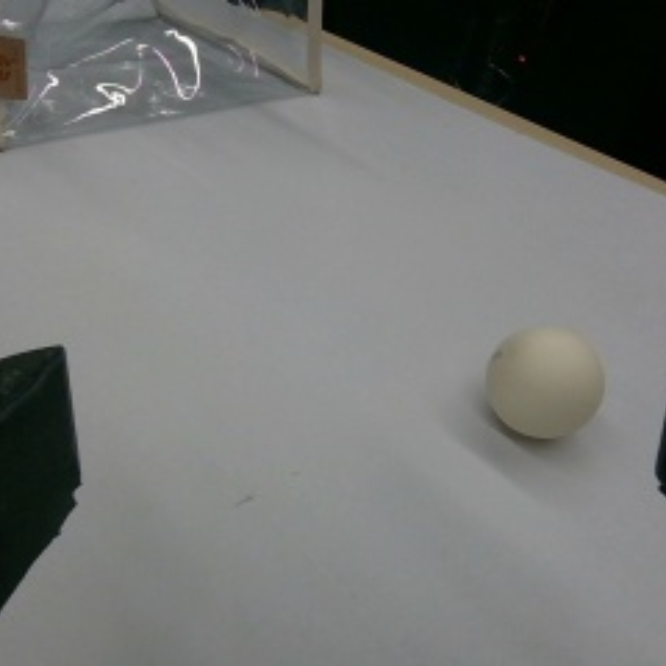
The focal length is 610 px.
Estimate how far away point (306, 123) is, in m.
0.415
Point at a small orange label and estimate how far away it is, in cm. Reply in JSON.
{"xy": [6, 48], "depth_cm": 31.6}
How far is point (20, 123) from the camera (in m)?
0.352
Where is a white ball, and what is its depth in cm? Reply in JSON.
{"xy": [548, 381], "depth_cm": 19.9}
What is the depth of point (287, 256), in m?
0.288
